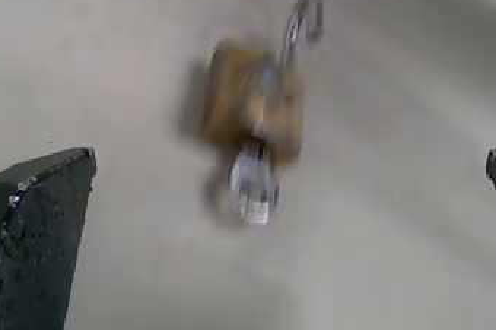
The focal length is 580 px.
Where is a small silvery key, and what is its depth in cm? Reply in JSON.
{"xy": [247, 184], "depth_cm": 11.5}
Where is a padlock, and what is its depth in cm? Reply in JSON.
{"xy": [253, 98], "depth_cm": 12.0}
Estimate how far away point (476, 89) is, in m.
0.199
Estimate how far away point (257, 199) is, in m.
0.116
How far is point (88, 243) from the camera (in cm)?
9.4
